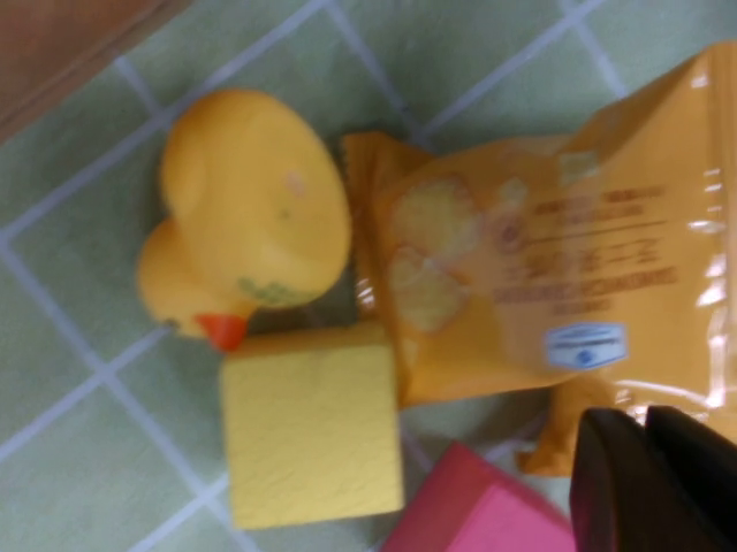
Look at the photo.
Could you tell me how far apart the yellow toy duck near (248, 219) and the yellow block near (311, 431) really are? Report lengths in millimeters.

Estimated: 48 mm.

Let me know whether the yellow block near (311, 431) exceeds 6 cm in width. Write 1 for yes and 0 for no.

0

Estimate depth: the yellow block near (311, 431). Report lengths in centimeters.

That's 15.1 cm.

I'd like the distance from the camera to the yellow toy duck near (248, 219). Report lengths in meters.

Estimated at 0.142 m.

